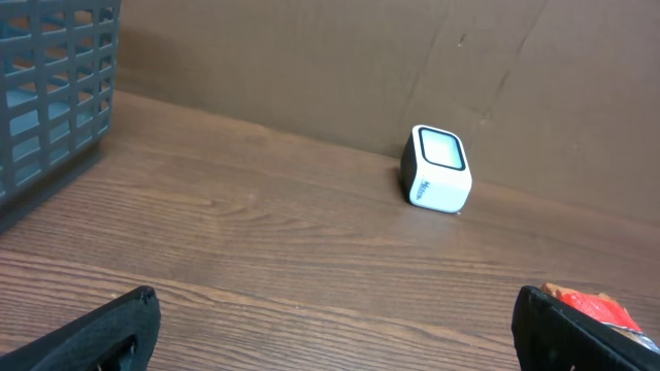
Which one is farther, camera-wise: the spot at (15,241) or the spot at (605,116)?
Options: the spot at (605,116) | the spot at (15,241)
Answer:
the spot at (605,116)
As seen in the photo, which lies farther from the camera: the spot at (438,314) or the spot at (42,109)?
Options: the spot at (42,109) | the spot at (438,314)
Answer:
the spot at (438,314)
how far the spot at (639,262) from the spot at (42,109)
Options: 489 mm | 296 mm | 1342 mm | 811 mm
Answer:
811 mm
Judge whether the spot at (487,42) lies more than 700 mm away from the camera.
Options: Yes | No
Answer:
No
